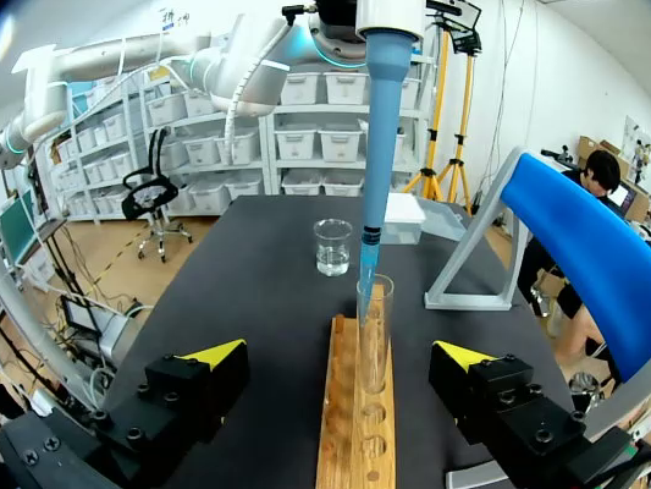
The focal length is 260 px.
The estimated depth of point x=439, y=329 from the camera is 34.8 centimetres.
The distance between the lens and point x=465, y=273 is 45.3 centimetres.
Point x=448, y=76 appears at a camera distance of 169.3 centimetres.
